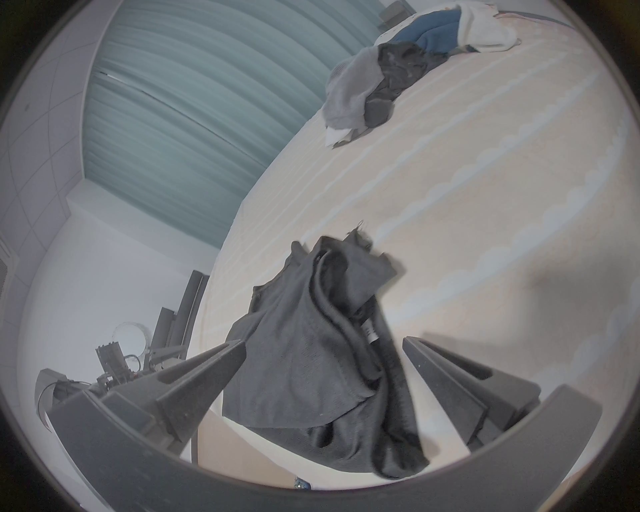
Which sits closer to the camera, pixel (171, 324) or pixel (449, 310), in this frame? pixel (449, 310)
Could you estimate how far pixel (290, 133) is from the camera, in mm? Leave out the unit. 1282
Distance of pixel (198, 137) from the lens, in mm? Leave out the unit. 1198
Check whether the distance from the camera to pixel (265, 267) is below 200 millimetres. Return a boolean. False
When you look at this picture and think about how far things are from the camera, which would you say is nearer, pixel (273, 297) or pixel (192, 238)? pixel (273, 297)
